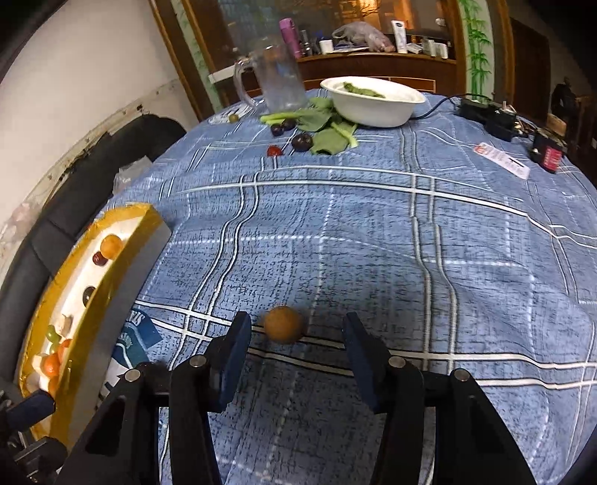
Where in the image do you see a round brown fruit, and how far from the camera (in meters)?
(283, 324), 0.115 meters

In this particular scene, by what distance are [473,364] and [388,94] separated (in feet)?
1.19

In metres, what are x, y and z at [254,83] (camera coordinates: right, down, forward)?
(-0.201, -0.871, 0.889)

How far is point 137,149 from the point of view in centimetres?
87.4

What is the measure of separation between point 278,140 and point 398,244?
0.24 m

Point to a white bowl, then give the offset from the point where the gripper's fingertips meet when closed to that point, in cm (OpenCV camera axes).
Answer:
[373, 103], offset (9.4, -22.4, 9.0)

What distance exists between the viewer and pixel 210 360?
0.246ft

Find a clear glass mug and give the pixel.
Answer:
(277, 80)

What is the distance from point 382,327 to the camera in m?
0.12

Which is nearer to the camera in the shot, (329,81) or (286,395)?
(286,395)

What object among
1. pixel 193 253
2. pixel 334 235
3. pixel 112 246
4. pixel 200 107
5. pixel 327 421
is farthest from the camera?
pixel 200 107

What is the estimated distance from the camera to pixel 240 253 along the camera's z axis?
175 millimetres

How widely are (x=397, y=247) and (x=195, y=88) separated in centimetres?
157.4

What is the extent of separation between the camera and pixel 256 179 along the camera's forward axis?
21.8 centimetres

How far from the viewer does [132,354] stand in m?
0.14

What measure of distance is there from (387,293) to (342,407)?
7.1 cm

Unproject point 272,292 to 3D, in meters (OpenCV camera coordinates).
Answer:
(-0.015, 0.023, 0.148)

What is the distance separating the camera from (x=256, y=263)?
165mm

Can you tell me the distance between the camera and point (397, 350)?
4.24 inches

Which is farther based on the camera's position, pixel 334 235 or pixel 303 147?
pixel 303 147
